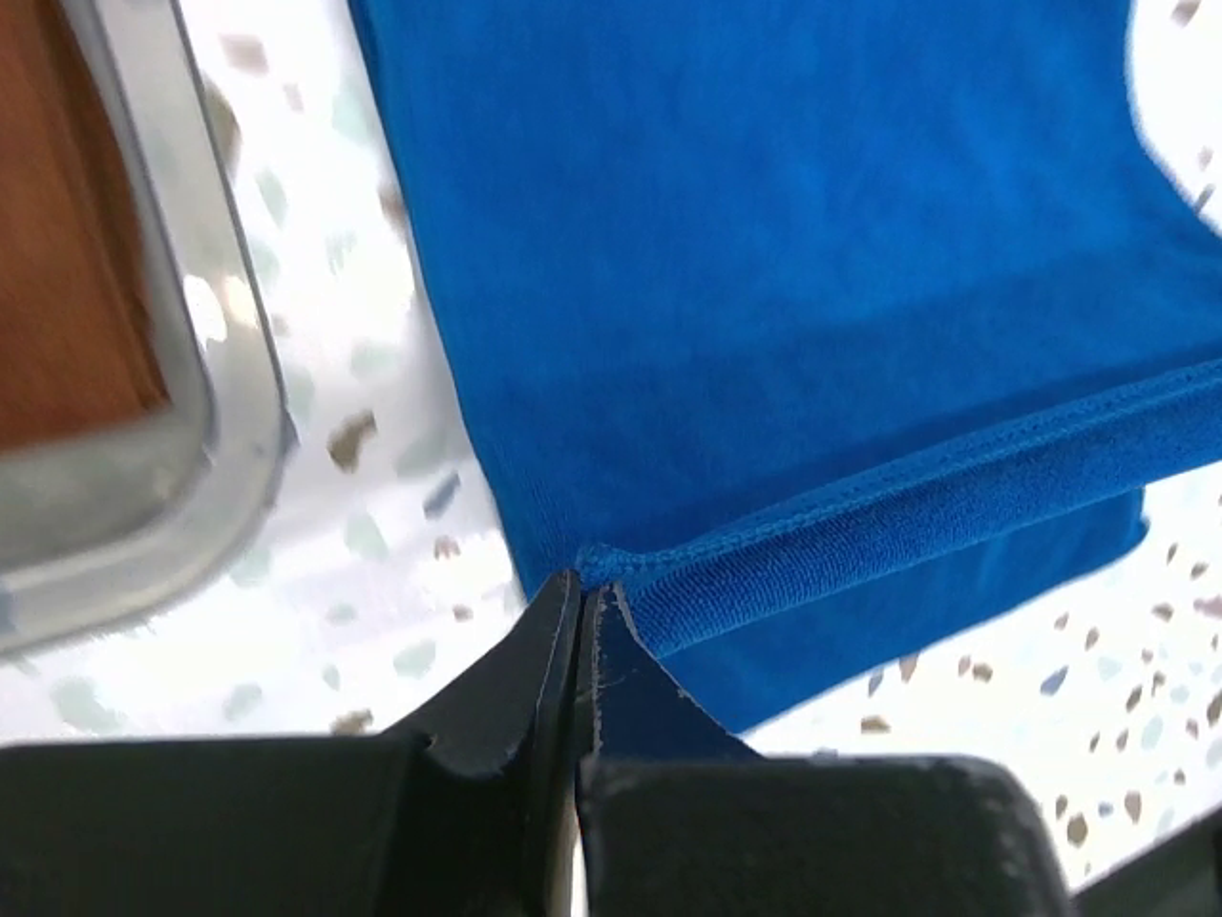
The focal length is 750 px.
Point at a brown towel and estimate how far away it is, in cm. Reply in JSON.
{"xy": [79, 371], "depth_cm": 18.4}
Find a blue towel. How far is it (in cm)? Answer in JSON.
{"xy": [825, 295], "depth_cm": 27.8}
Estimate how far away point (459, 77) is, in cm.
22.8
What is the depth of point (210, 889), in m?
0.030
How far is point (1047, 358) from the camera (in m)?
0.302
